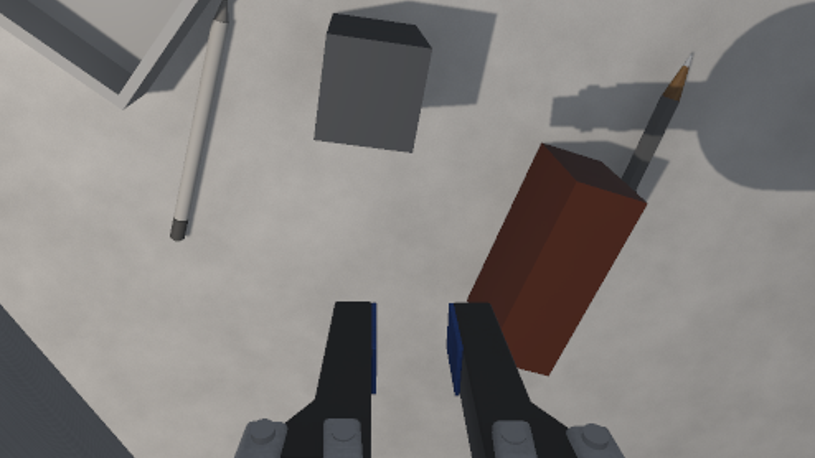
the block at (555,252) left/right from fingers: 8.1 centimeters right.
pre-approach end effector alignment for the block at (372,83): 1.1 centimeters left, then 3.9 centimeters up.
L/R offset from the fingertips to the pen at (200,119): 10.4 centimeters left.
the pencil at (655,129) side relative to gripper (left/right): Right.
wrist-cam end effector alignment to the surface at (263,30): 6.9 centimeters left, then 5.0 centimeters up.
